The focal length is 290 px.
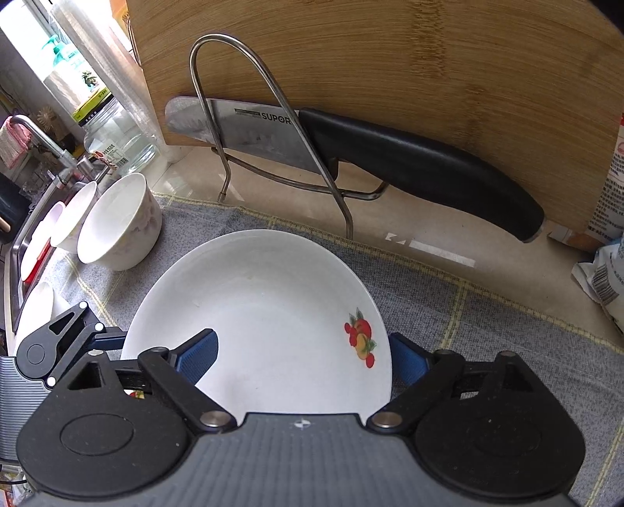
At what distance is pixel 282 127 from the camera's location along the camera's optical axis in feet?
0.513

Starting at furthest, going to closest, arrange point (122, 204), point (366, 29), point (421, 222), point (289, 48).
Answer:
point (122, 204)
point (421, 222)
point (289, 48)
point (366, 29)

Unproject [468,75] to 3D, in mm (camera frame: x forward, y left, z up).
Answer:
(89, -71, 82)

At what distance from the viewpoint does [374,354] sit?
0.130 m

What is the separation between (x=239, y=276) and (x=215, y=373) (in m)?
0.067

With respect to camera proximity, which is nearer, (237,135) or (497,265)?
(497,265)

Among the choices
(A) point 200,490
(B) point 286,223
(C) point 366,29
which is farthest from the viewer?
(B) point 286,223

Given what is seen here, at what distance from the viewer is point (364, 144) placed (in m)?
0.126

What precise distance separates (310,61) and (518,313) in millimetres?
183

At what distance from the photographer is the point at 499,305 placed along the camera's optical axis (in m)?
0.140

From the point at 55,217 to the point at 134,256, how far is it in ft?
1.623

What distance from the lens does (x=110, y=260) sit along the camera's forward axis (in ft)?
0.753

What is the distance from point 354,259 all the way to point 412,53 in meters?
0.127

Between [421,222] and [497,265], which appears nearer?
[497,265]

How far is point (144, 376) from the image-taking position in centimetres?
7.4

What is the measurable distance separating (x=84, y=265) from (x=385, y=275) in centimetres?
36.7

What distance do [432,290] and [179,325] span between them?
173 millimetres

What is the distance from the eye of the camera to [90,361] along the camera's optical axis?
6.9 cm

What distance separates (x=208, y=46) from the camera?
14.8 centimetres

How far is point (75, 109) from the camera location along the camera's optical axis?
337 millimetres

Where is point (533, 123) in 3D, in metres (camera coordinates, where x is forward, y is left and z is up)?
(0.083, -0.099, 0.061)

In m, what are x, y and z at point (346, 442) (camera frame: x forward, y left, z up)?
(0.050, -0.009, -0.035)

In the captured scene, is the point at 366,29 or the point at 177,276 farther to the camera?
the point at 177,276
